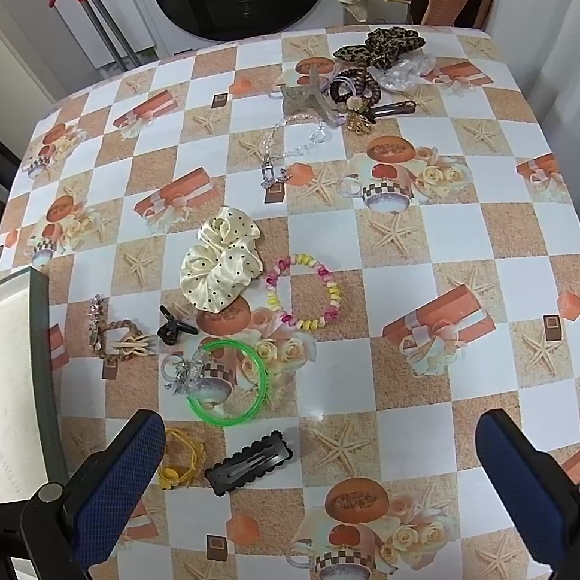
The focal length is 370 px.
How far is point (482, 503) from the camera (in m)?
0.269
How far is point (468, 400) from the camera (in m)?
0.298
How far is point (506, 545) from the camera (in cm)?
25.2
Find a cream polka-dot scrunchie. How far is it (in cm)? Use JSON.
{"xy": [224, 260], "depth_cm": 30.7}
